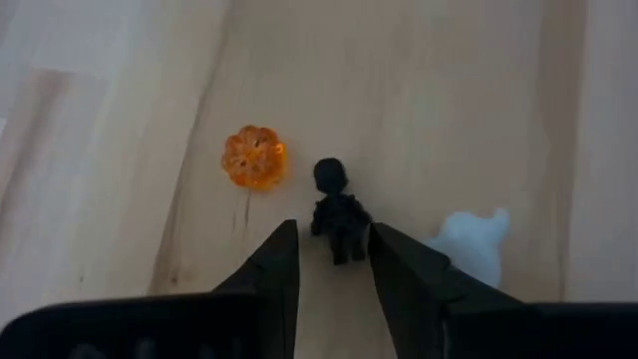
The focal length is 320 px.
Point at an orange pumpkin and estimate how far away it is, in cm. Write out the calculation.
Location: (253, 158)
Edges: (222, 158), (286, 158)
Size in pixels = 286 - 222 = 64 px
Real size: about 2.3 cm
Depth = focal length * real size / size in pixels = 320 * 2.3 / 64 = 11.5 cm
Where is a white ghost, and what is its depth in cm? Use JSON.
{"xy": [469, 244], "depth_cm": 10.5}
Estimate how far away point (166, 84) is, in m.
0.136
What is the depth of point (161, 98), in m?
0.135
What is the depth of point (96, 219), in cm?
12.8
